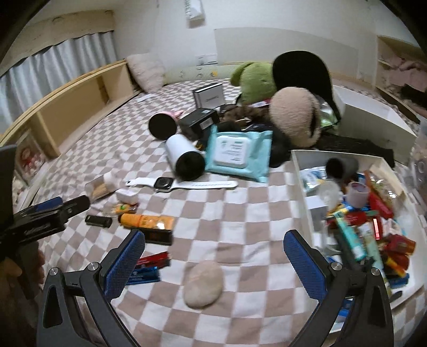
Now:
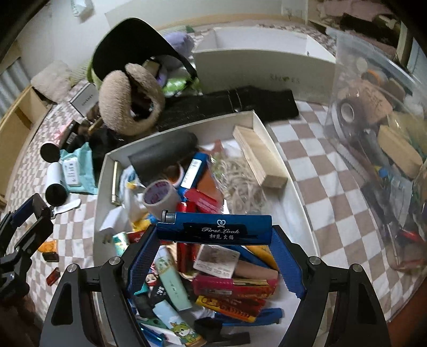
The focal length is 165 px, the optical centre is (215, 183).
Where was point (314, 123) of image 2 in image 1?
[399, 174]
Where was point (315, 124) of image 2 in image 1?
[400, 175]
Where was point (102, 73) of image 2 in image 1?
[279, 82]
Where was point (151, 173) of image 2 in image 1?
[346, 176]
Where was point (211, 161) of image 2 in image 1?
[370, 180]
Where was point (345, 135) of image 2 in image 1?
[418, 182]
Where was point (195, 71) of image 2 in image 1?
[340, 117]
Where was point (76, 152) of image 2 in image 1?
[249, 134]
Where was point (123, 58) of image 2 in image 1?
[297, 81]
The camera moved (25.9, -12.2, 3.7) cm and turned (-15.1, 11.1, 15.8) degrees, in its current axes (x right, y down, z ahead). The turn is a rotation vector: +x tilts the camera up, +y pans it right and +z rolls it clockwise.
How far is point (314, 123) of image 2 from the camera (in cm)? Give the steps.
Same point in image 1: (399, 174)
Lens distortion: too large to triangulate
Depth by eye ~ 26.9 cm
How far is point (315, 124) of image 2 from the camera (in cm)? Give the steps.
Same point in image 1: (400, 175)
Lens distortion: too large to triangulate
Depth by eye ~ 26.8 cm
